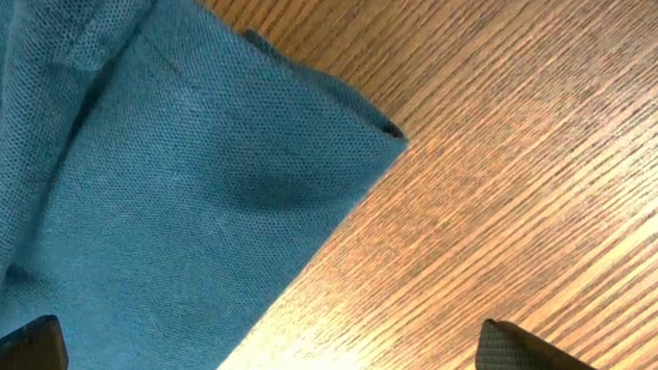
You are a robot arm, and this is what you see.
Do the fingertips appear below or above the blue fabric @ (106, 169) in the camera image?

Below.

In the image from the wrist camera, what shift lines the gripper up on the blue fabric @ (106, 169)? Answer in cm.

Left by 5.7 centimeters, up by 1.1 centimeters.

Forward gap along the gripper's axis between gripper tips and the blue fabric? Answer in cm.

6.1 centimeters.

